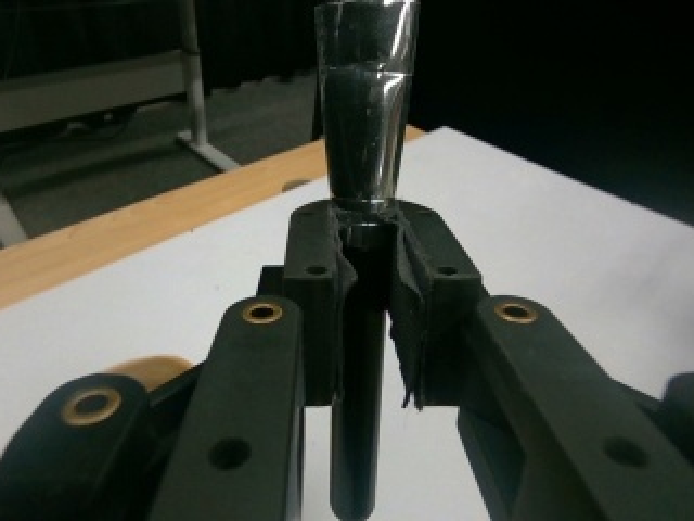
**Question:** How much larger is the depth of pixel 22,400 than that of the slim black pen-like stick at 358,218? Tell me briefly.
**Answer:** 17.9cm behind.

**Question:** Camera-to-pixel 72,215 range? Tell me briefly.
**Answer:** The depth is 150.6cm.

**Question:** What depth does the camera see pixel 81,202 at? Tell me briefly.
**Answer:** I'd say 156.8cm.

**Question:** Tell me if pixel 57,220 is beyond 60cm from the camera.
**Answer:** Yep

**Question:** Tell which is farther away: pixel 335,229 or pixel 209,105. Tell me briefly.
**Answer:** Looks like pixel 209,105.

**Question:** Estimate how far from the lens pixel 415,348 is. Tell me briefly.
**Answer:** That's 8.1cm.

